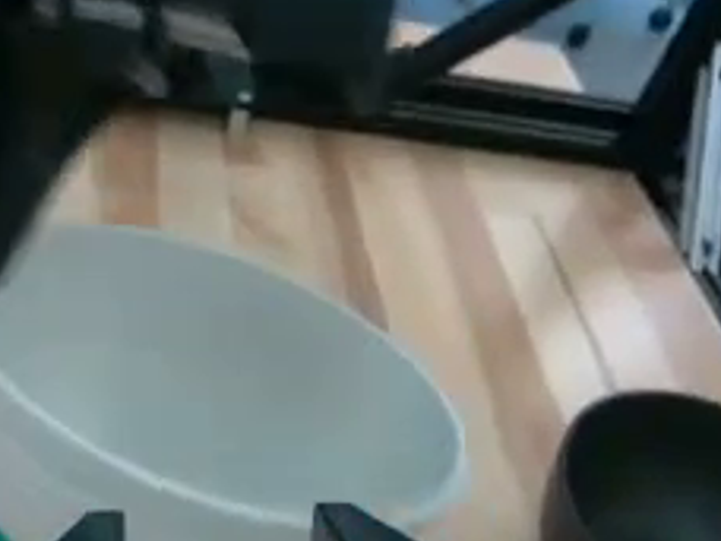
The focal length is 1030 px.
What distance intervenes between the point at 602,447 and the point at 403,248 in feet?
0.72

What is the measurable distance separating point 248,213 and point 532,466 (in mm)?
233

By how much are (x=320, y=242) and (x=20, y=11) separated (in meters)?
0.41

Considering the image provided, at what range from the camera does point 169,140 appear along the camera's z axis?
69.6 cm

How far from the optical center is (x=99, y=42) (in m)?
0.26

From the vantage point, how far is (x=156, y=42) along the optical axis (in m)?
0.27

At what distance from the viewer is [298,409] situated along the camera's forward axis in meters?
0.34

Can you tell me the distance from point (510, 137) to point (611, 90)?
2461mm

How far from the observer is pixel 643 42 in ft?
11.18

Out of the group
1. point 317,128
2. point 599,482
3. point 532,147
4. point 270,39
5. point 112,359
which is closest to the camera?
point 270,39

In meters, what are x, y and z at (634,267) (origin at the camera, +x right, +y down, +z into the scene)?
(0.177, 0.000, 0.750)

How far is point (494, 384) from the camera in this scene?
608mm

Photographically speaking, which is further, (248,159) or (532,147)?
(532,147)

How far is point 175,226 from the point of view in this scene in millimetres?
627

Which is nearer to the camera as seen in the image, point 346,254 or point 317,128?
point 346,254

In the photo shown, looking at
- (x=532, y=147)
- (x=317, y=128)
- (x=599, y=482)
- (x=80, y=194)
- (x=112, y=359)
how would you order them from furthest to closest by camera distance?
(x=532, y=147)
(x=317, y=128)
(x=80, y=194)
(x=599, y=482)
(x=112, y=359)

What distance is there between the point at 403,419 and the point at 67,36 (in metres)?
0.15

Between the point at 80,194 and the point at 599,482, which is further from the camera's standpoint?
the point at 80,194

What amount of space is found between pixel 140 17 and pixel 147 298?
0.334 ft

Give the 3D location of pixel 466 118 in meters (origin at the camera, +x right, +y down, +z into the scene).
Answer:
(0.072, -0.110, 0.809)

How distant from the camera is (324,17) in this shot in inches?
10.53

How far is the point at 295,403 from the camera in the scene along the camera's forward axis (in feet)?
1.10

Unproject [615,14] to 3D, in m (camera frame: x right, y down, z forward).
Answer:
(0.751, -0.780, 3.514)
